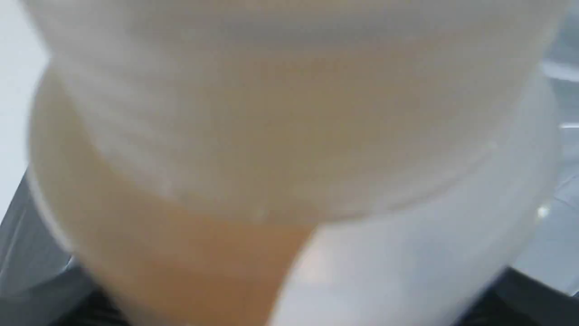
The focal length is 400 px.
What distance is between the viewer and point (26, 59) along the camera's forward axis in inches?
12.74

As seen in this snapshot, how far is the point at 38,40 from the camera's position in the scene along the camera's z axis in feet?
1.06

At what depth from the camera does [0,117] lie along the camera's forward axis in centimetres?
34.6

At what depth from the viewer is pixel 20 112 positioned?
35.9cm
